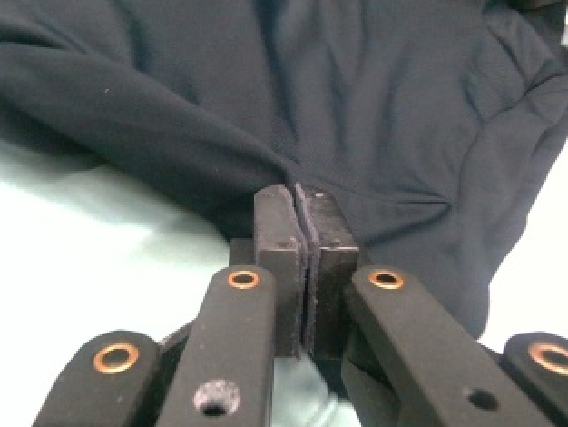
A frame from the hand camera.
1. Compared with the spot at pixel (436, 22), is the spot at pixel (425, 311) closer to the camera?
yes
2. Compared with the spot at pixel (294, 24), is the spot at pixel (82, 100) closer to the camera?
yes
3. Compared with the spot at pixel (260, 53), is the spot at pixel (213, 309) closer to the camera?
yes
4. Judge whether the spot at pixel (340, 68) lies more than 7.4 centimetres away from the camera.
yes
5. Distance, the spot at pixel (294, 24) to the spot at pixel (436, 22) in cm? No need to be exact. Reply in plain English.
Measured in 3D, the distance from the spot at pixel (294, 24) to the spot at pixel (436, 22) is 10 centimetres.
